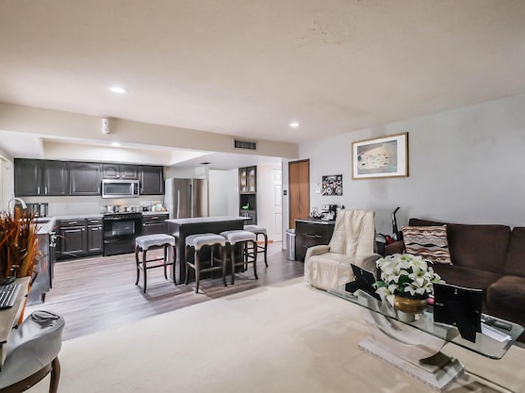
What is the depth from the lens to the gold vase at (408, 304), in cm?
193.8
